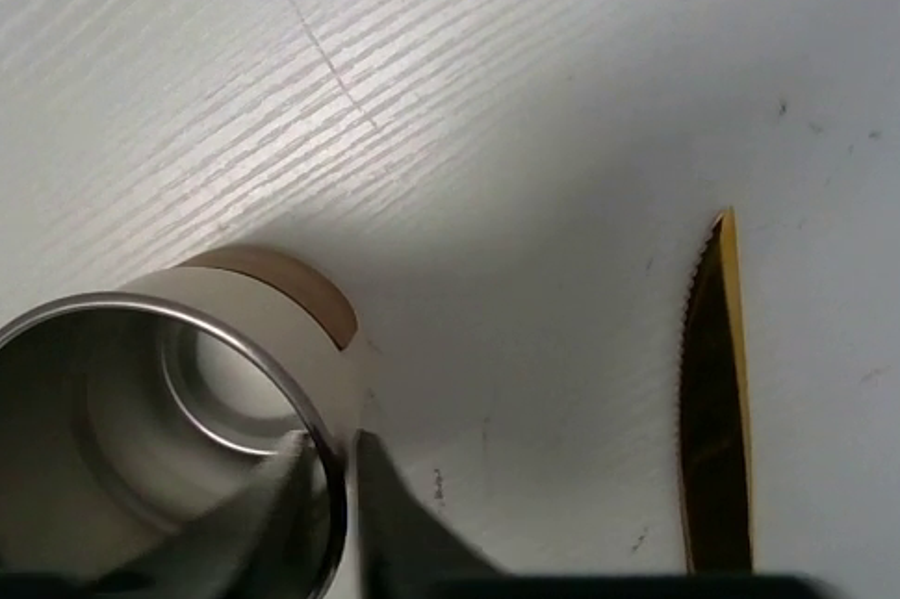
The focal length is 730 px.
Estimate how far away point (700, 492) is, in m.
0.205
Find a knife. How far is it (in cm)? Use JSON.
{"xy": [719, 414], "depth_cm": 19.8}
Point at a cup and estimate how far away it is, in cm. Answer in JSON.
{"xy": [88, 414], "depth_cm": 18.0}
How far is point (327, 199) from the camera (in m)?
0.195
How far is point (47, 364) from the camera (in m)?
0.160
